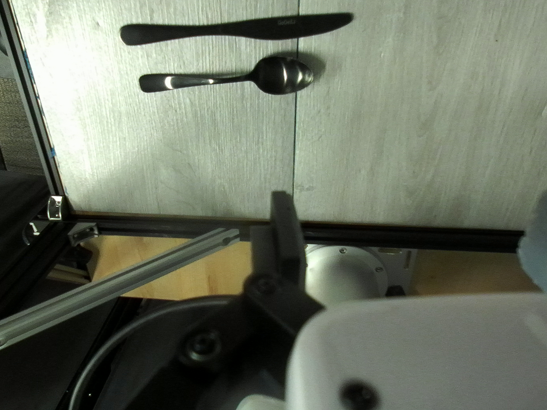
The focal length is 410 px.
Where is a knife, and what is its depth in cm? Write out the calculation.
Pixel: (285, 27)
Endpoints: (121, 36), (346, 24)
Apparent span = √((346 − 121)² + (36 − 24)²) = 225 px
Actual span ≈ 23.7 cm
Depth = focal length × actual span ÷ apparent span = 410 × 23.7 ÷ 225 = 43.2 cm
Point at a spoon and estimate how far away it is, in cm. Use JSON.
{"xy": [280, 74], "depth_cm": 42.3}
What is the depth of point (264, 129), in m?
0.476
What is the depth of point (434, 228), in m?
0.510
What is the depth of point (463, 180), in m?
0.473
